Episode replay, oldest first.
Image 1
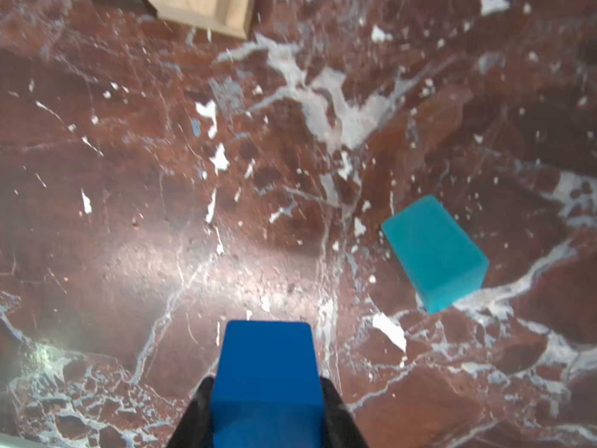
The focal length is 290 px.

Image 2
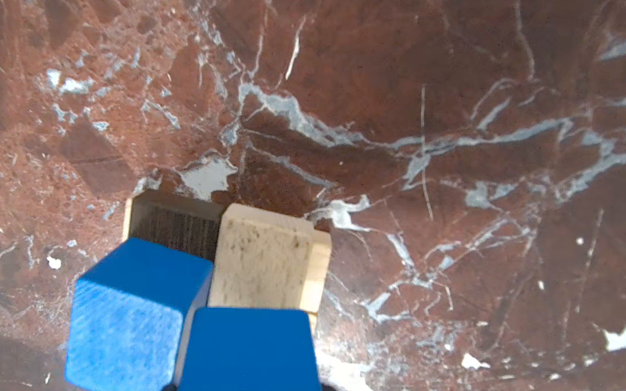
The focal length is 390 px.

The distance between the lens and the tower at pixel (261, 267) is 124 millimeters.
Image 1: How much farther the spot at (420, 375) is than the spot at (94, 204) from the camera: 29 millimeters.
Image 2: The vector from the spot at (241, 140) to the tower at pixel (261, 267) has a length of 47 millimeters.
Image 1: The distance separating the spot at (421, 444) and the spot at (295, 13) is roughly 245 millimeters.
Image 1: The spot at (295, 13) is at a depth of 139 millimeters.
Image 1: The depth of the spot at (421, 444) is 195 millimeters.
